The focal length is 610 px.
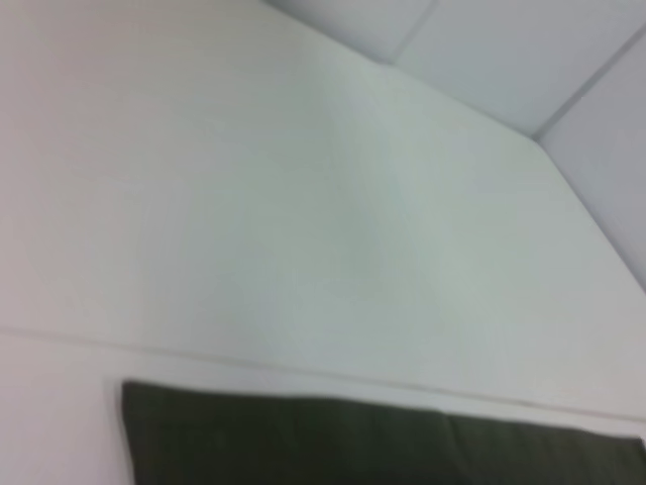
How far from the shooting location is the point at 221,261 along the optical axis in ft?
1.422

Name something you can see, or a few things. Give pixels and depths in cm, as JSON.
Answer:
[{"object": "table", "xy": [304, 368], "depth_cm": 41.1}, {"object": "shirt", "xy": [372, 444], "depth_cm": 40.2}]

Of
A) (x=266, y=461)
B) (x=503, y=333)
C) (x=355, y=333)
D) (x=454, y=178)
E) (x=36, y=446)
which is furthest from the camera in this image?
(x=454, y=178)

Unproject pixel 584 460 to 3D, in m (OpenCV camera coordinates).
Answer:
(0.230, 0.184, 0.531)

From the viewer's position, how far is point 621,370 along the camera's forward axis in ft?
2.282

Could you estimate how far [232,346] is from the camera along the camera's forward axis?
0.388 metres

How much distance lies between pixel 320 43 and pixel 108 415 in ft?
2.066

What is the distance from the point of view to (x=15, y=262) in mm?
339

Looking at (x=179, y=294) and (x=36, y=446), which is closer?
(x=36, y=446)

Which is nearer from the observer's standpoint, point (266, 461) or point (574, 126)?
point (266, 461)

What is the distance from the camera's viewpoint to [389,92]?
2.800 ft

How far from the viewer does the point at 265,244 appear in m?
0.475

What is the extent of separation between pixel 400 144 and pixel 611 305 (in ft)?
1.142

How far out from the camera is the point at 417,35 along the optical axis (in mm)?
897

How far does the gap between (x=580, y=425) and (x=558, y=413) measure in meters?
0.029

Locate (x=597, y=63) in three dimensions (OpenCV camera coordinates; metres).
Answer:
(0.460, -0.300, 1.019)

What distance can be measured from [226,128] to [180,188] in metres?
0.113

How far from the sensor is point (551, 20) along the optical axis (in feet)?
3.068
